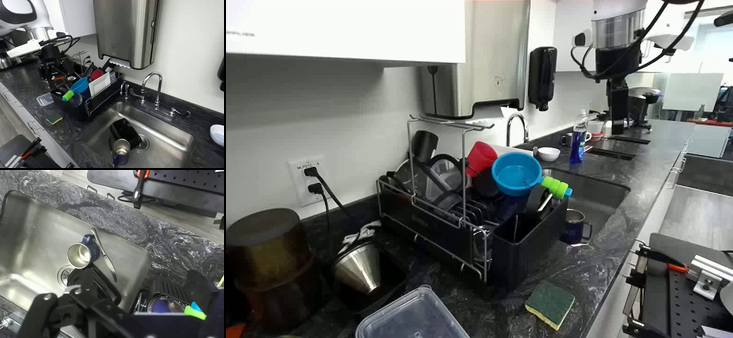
**Question:** At what distance from the camera does the drain at (66, 275) appear?
**Answer:** about 28.4 inches

**Question:** Can you tell how far the steel sink at (37, 242) is from the camera?
**Answer:** about 28.6 inches

**Question:** Tell me the distance from the camera to the counter at (165, 247).
**Answer:** about 19.0 inches

**Question:** Distance from camera to the point at (78, 258) minus distance to the point at (75, 303): what is it?
**Answer:** about 21.0 inches

